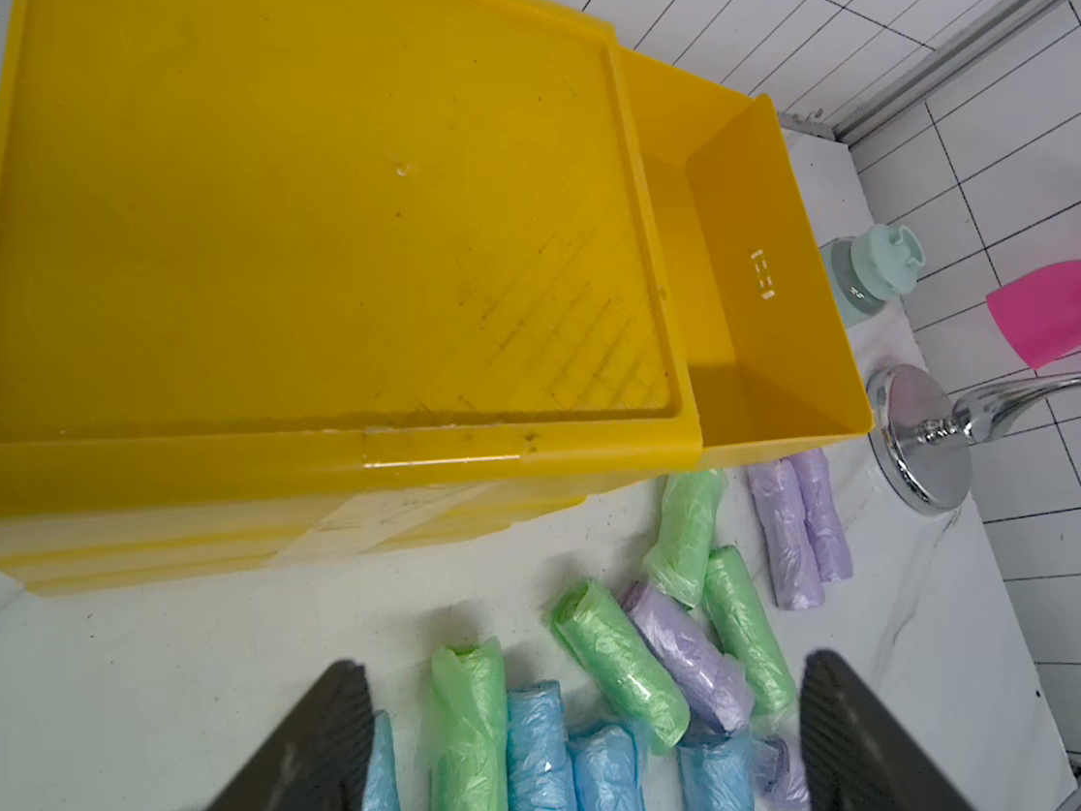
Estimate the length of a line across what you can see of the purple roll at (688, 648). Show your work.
Actual size ≈ 11.1 cm
Endpoints: (641, 581), (743, 727)
Apparent size = √((743 - 641)² + (727 - 581)²) = 178 px
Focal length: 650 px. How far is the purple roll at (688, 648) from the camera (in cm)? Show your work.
Depth = focal length · actual size / apparent size = 650 · 11.1 / 178 = 40.5 cm
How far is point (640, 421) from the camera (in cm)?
22.1
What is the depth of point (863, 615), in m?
0.568
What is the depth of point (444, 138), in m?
0.226
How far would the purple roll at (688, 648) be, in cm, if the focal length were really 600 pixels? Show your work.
Depth = focal length · actual size / apparent size = 600 · 11.1 / 178 = 37.4 cm
